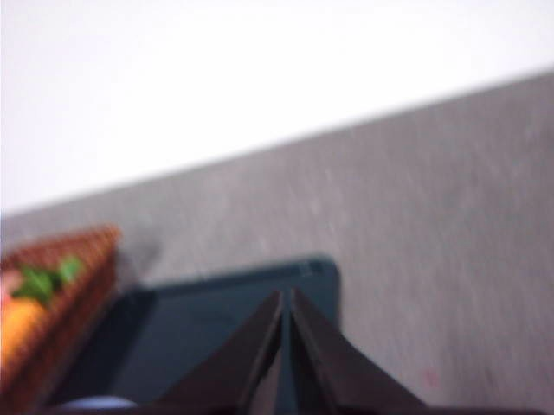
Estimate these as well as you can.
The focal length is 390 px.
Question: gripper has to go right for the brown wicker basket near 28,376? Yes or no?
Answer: no

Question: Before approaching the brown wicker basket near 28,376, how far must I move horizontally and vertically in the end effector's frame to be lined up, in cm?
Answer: 22.6 cm left, then 19.3 cm down

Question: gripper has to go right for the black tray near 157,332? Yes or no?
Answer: no

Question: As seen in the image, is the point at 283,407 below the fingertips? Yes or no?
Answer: yes

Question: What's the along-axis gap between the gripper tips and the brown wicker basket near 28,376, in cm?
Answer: 16.2 cm

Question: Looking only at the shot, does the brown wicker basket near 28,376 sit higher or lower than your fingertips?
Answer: lower

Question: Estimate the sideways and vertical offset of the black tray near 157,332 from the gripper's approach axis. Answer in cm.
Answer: 11.8 cm left, then 16.9 cm down

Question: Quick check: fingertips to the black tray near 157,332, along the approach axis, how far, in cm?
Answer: 19.3 cm

